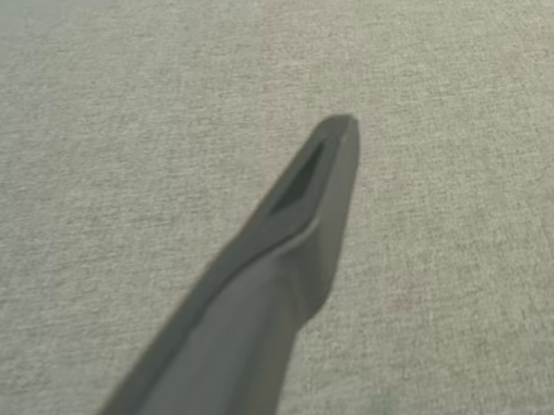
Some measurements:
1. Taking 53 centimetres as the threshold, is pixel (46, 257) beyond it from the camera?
No.
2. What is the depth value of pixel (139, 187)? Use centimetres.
Estimated at 22.6 centimetres.
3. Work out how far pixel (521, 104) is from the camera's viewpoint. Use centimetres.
Close to 21.4 centimetres.
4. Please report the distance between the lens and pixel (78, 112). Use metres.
Its depth is about 0.263 metres.
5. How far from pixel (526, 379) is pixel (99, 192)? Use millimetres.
That's roughly 149 millimetres.
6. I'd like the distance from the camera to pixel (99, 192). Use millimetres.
I'd say 228 millimetres.
